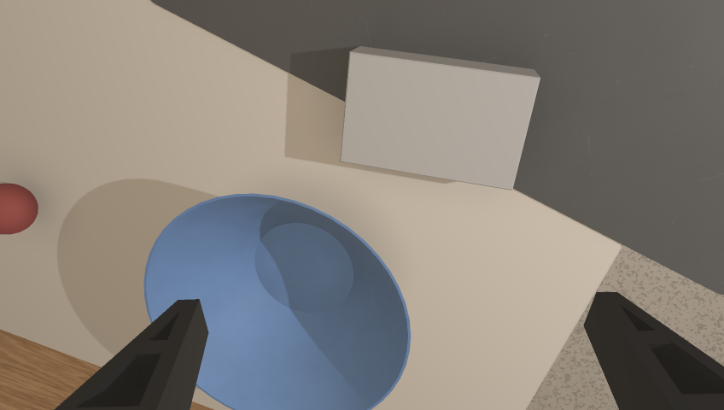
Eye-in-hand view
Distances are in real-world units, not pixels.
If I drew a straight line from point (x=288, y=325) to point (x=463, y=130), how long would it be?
21.8 cm
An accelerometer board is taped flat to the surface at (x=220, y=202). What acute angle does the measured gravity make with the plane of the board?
36 deg
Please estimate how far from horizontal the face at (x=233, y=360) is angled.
54 deg
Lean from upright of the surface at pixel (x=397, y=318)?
35 deg
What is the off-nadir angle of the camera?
26 deg
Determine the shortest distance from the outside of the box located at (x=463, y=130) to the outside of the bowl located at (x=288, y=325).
3.7 cm
